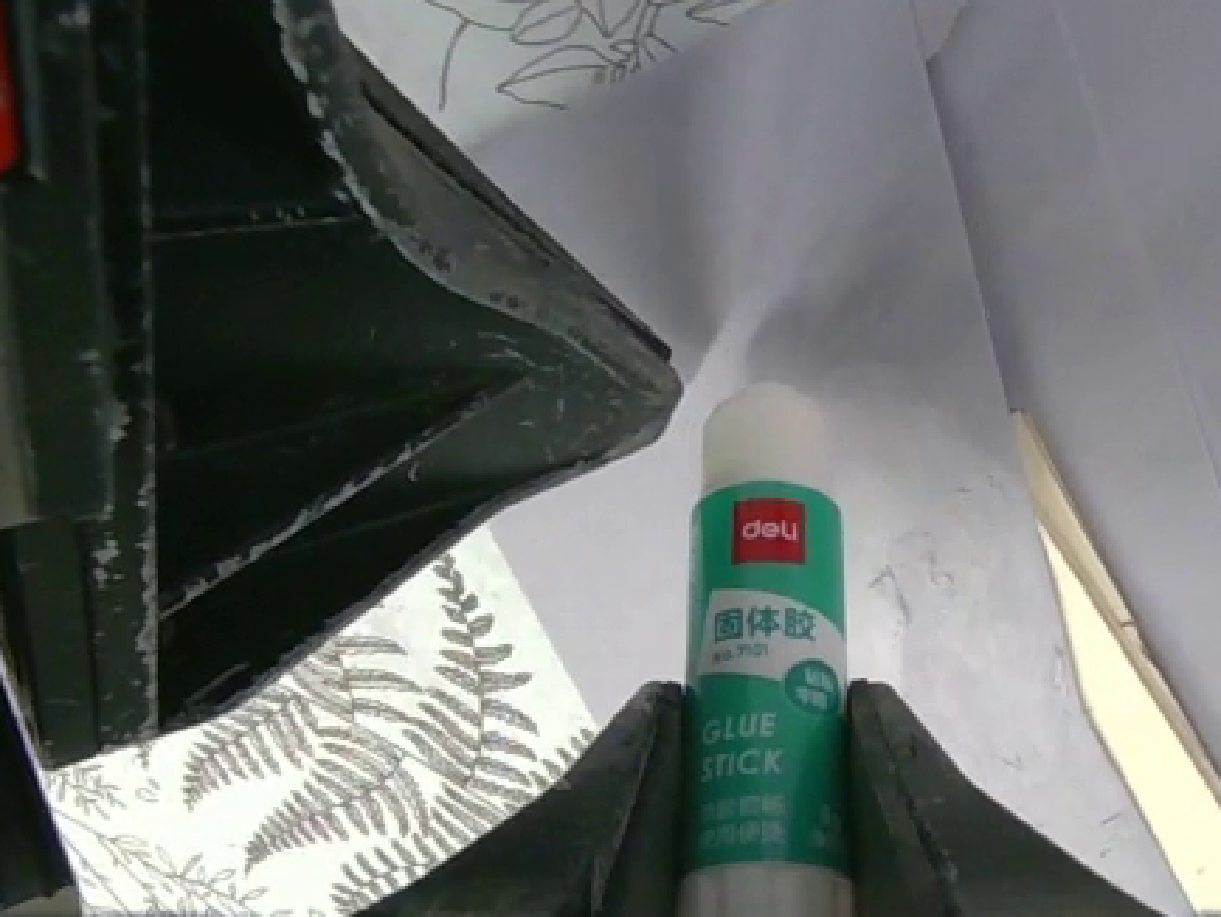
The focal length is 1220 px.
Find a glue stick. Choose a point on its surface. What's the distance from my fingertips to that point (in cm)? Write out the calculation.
Where the fingertips would meet: pixel (767, 706), depth ≈ 14.9 cm
Glue stick: pixel (766, 879), depth ≈ 12.3 cm
Ahead = object depth - fingertip depth = 12.3 - 14.9 = -2.6 cm
Right of the fingertips ≈ 0.0 cm
Down from the fingertips ≈ 1.4 cm
Straight-line distance = √(ahead² + right² + down²) = √((-2.6)² + 0.0² + 1.4²) = 3.0 cm
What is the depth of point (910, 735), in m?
0.120
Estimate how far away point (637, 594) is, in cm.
20.2
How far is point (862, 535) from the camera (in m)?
0.187
